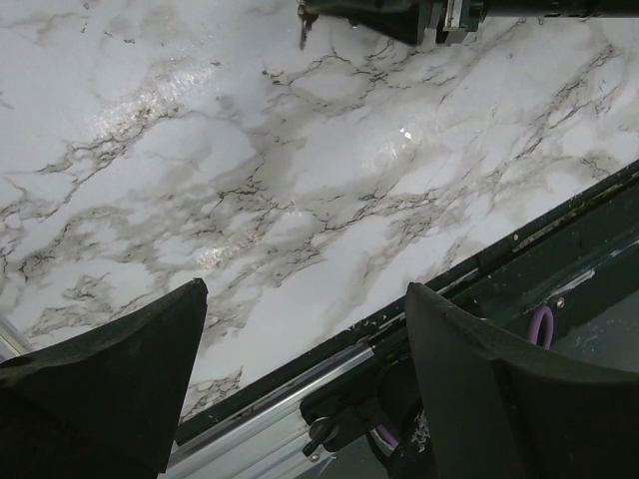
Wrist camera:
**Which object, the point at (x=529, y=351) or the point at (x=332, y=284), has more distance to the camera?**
The point at (x=332, y=284) lies farther out.

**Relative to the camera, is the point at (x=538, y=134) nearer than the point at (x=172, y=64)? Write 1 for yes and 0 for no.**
0

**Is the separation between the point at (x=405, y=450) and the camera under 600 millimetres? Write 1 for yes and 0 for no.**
1

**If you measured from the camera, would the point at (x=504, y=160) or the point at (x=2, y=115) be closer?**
The point at (x=2, y=115) is in front.

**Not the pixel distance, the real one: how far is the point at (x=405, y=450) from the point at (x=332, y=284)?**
They're about 138 millimetres apart.

